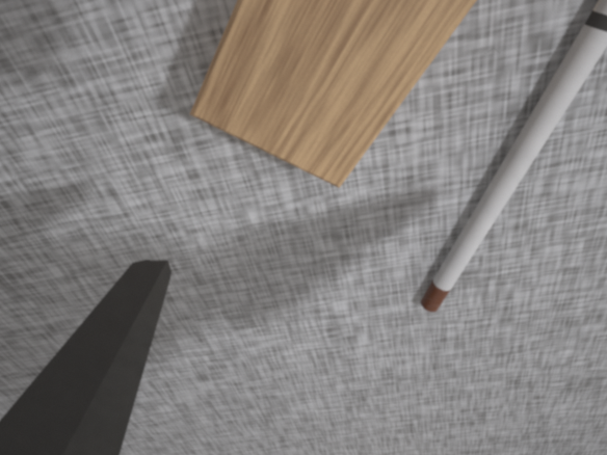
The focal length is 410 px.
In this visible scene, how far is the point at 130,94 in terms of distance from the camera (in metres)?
0.12

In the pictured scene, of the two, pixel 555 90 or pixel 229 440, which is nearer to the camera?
pixel 555 90

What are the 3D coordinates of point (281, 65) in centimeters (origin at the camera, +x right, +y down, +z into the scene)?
(-0.5, -3.7, 9.5)

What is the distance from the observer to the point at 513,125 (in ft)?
0.42

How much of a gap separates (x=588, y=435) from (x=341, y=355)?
176mm

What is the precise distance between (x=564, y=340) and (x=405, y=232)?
107 millimetres

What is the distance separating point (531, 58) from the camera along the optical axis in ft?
0.38

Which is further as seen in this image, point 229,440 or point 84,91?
point 229,440

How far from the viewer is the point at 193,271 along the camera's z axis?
167mm

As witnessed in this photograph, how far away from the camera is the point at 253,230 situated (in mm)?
154

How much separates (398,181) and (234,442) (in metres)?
0.20

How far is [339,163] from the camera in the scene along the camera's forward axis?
11.1 cm

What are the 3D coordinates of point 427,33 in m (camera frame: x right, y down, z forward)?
(0.027, -0.043, 0.091)

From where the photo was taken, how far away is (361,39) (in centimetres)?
9.2

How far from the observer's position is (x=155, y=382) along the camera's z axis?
0.22m

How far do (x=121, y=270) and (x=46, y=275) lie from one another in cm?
3.2

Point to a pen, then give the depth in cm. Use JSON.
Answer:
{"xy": [539, 127], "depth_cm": 12.2}
